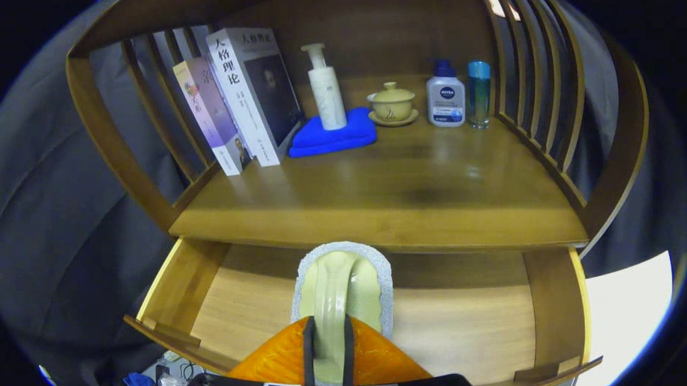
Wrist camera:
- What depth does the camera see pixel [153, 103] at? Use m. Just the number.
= 0.263
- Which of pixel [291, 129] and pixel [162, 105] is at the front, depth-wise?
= pixel [162, 105]
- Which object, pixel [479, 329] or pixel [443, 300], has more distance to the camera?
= pixel [443, 300]
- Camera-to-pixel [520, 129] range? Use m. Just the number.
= 0.310
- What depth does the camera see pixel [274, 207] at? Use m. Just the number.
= 0.284
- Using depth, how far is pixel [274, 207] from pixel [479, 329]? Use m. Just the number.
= 0.297
